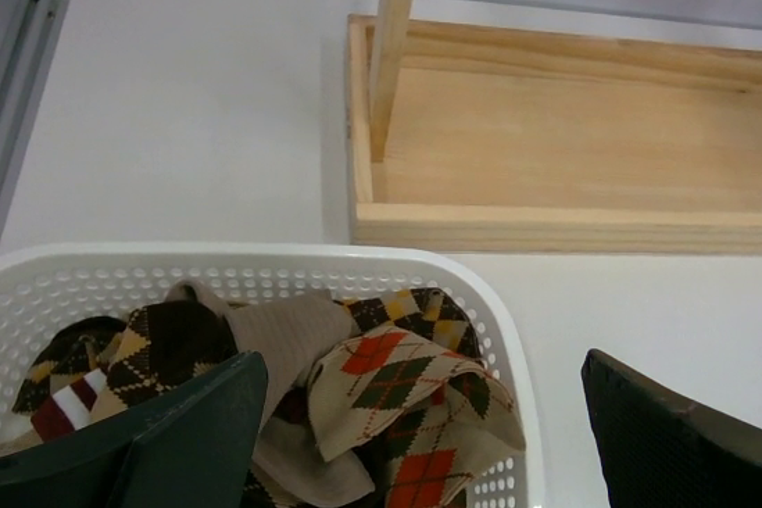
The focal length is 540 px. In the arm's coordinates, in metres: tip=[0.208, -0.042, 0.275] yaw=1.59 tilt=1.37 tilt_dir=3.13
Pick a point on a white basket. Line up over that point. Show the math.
White basket: at (24, 294)
Spot straight below the gripper: (369, 480)
Gap right in the image ≈ -0.220 m
Gap up in the image ≈ 0.104 m
Image right, in the arm's axes = (cos(yaw), sin(yaw)) = (cos(1.59), sin(1.59)) = (-0.019, 1.000)
Image up, in the arm's axes = (-sin(yaw), cos(yaw)) = (-1.000, -0.019)
Move = gap right × image right + gap up × image up = -0.220 × (-0.019, 1.000) + 0.104 × (-1.000, -0.019) = (-0.100, -0.222) m
New position = tip + move = (0.208, -0.042) + (-0.100, -0.222) = (0.108, -0.264) m
Length of the move = √((-0.100)² + (-0.222)²) = 0.243 m
Lined up already (within 0.02 m)? 0.243 ≥ 0.02, so no
